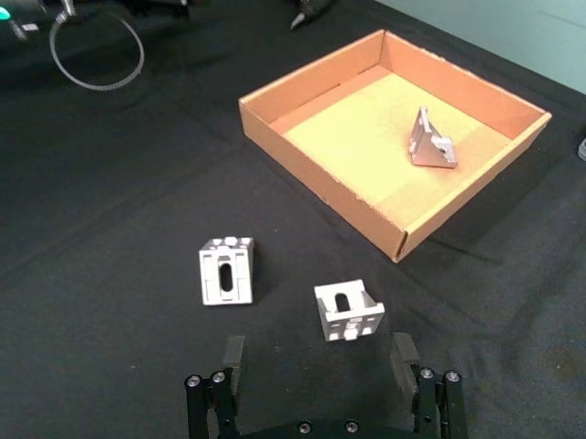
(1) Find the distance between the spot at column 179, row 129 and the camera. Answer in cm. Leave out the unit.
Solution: 37.2
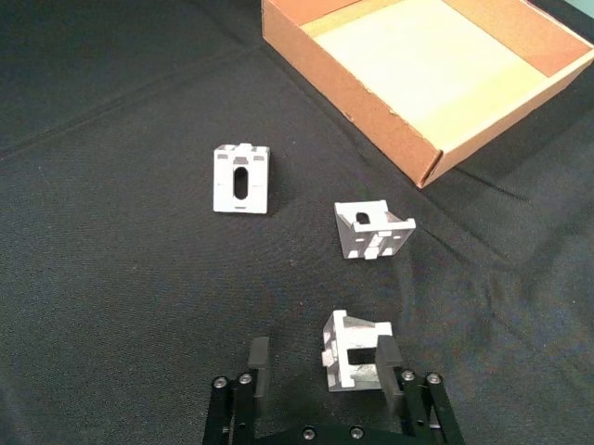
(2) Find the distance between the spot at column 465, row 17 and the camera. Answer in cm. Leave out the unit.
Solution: 37.3
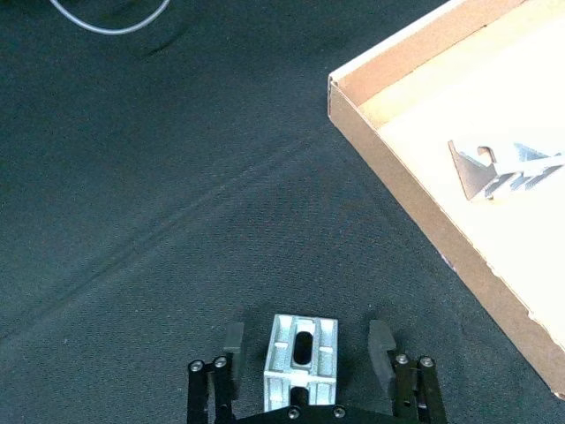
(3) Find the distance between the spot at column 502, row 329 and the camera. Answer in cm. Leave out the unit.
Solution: 18.1
